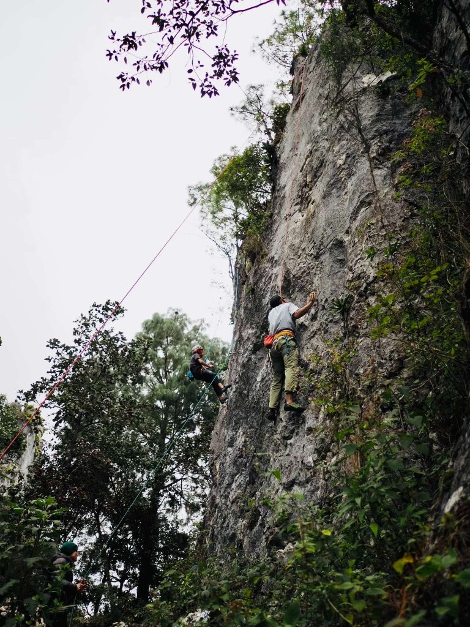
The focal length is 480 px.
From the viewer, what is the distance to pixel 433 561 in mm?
2016

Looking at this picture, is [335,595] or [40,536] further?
[40,536]

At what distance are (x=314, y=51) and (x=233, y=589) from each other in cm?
1128

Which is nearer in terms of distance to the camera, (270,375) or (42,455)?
(270,375)

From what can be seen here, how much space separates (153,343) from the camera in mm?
18438

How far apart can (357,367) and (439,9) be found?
474cm

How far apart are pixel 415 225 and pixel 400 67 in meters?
1.92

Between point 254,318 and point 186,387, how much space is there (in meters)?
8.35

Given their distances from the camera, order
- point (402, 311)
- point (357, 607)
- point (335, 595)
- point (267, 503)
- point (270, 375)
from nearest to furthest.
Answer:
1. point (357, 607)
2. point (335, 595)
3. point (267, 503)
4. point (402, 311)
5. point (270, 375)

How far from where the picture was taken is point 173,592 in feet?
14.5

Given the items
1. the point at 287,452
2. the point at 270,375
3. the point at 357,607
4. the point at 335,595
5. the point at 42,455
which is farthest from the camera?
the point at 42,455

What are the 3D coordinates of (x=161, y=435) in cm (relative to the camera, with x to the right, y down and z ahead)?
(-261, 436, 1720)

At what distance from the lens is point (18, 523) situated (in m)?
3.53

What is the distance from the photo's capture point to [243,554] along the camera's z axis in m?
6.81

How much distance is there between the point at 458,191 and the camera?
192 inches

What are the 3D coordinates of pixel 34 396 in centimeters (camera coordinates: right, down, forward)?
(-540, 224, 1300)

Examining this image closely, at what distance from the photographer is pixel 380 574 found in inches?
96.0

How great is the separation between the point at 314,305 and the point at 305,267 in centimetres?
105

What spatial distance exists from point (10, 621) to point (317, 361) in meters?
3.83

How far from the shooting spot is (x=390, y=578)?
2.78 metres

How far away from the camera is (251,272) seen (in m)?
11.3

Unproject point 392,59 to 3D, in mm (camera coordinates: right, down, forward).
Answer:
(1796, -2898, 5496)

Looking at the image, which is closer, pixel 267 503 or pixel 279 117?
pixel 267 503
